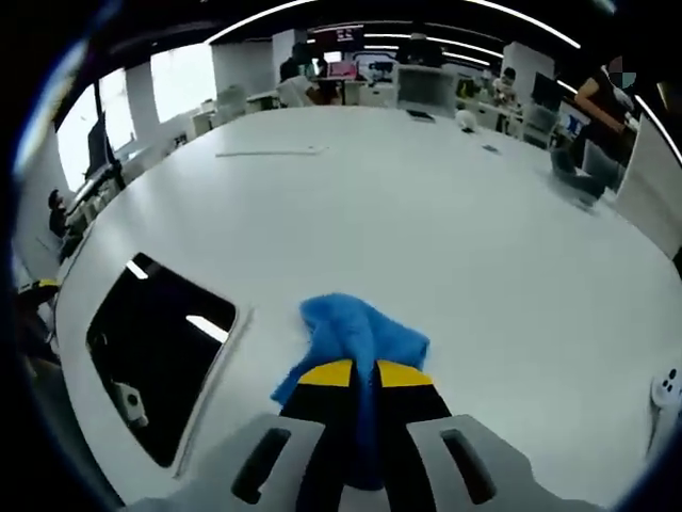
the spot at pixel (478,394) vs the desk at (427,213) closest = The spot at pixel (478,394)
the cloth at (357,336) distance to camera = 0.118 metres
measured depth of the spot at pixel (236,368) = 0.129 metres
spatial distance the desk at (427,213) to the cloth at (357,336) = 0.178 metres
